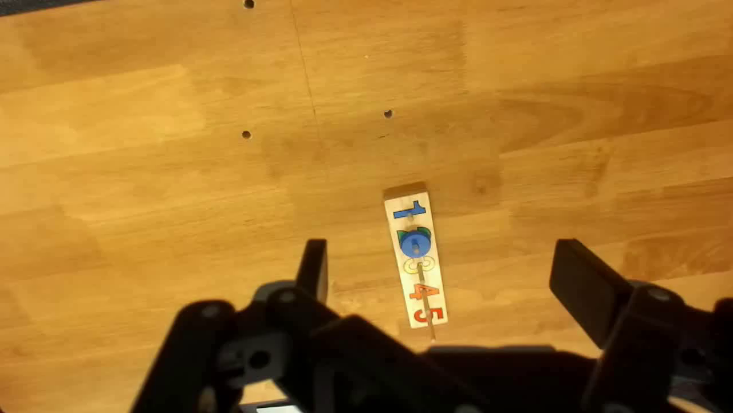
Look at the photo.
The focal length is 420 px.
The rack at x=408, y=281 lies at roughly 57 cm from the camera.
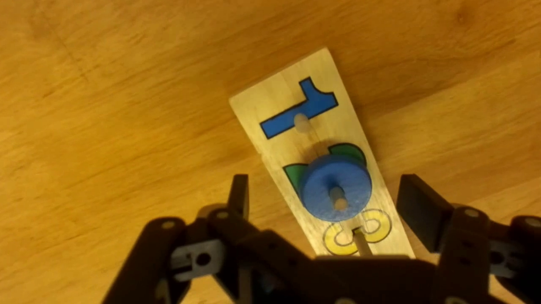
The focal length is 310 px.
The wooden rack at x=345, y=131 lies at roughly 17 cm from the camera.
